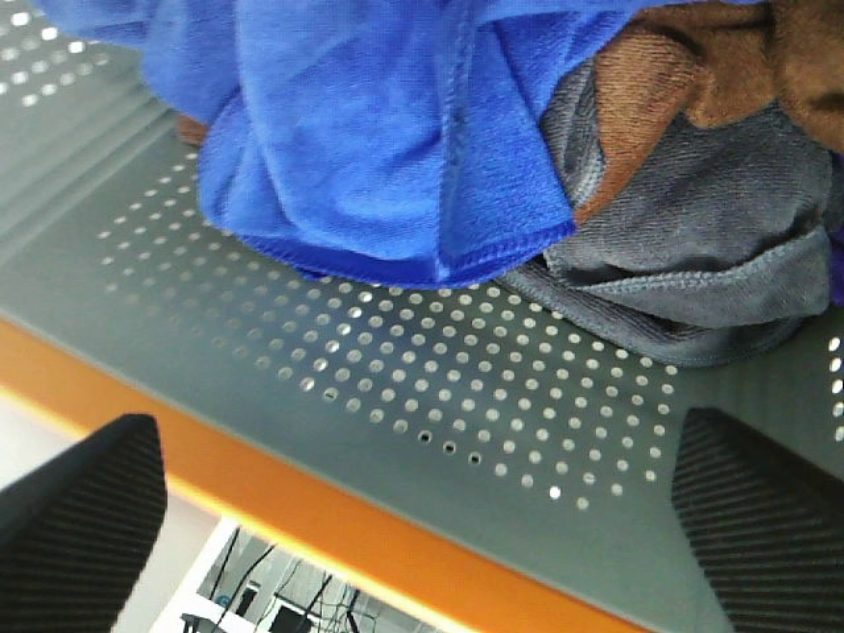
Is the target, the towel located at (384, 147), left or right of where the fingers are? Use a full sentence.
The towel located at (384, 147) is positioned to the gripper's left.
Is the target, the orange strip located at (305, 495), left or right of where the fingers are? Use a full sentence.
The orange strip located at (305, 495) is positioned to the gripper's left.
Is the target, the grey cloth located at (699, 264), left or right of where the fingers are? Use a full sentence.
The grey cloth located at (699, 264) is positioned to the gripper's right.
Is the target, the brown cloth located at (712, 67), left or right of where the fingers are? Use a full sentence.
The brown cloth located at (712, 67) is positioned to the gripper's right.
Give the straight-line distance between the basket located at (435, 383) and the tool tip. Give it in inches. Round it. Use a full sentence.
Measured at the fingertips, my distance to the basket located at (435, 383) is 6 in.
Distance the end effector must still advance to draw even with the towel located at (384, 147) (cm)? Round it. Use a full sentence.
The forward offset of the towel located at (384, 147) from the gripper's fingertips along the approach axis is 16 cm.
